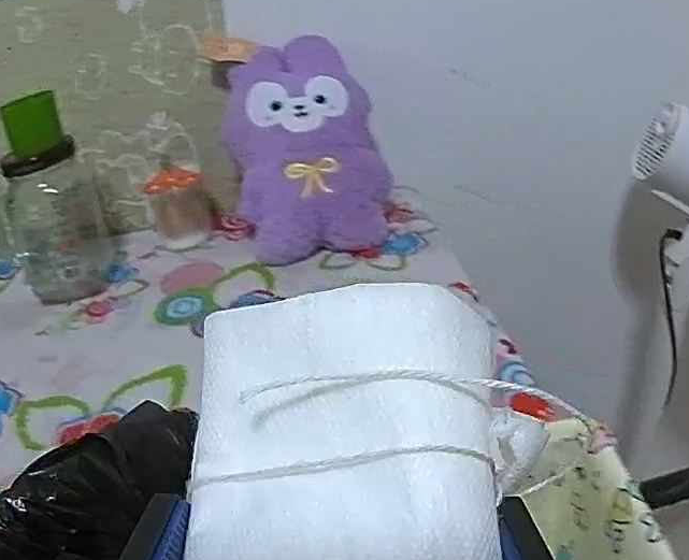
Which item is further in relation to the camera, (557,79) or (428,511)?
(557,79)

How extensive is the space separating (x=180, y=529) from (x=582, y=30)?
0.72 meters

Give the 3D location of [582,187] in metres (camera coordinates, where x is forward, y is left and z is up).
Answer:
(0.770, -0.289, 0.117)

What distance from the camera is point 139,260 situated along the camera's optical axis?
2.054 ft

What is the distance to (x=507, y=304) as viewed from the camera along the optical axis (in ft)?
2.72

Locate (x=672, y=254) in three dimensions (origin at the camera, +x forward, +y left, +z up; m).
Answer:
(0.648, -0.349, 0.034)

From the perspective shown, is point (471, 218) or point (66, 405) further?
point (471, 218)

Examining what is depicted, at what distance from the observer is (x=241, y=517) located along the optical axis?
106mm

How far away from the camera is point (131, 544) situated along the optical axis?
96 millimetres

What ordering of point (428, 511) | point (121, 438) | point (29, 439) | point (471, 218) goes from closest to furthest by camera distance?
point (428, 511) < point (121, 438) < point (29, 439) < point (471, 218)

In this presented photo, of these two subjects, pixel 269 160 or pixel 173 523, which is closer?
pixel 173 523

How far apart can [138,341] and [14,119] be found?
0.729 ft

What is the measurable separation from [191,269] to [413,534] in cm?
52.4

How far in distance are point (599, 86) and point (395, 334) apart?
2.305 feet

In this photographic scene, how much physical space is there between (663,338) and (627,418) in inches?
5.88

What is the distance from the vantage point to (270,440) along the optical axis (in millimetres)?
114

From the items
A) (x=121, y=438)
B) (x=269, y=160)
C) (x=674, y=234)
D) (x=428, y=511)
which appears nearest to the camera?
(x=428, y=511)

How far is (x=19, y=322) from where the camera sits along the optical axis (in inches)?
21.70

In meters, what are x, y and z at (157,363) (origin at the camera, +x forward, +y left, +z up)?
(0.468, 0.137, -0.060)

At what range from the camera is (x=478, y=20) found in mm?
661

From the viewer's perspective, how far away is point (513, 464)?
4.45 inches

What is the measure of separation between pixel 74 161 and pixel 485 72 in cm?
43.1

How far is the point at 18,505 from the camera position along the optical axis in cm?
11.8
